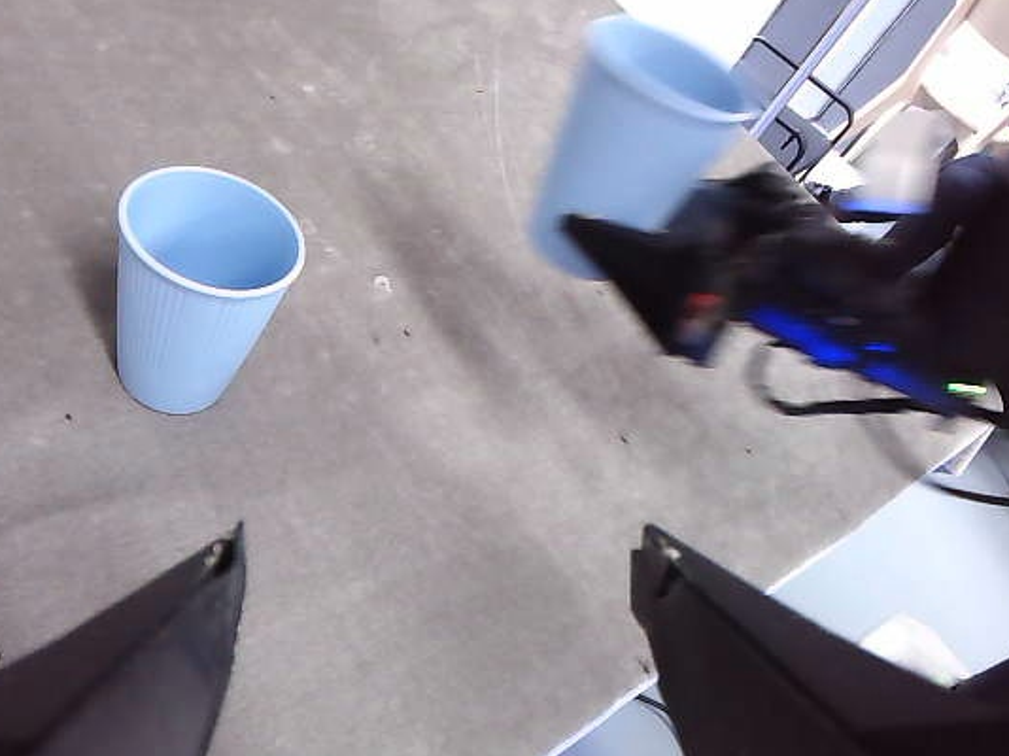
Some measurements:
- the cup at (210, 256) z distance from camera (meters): 0.445
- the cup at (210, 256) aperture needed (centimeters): 7.9
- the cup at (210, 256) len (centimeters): 11.7
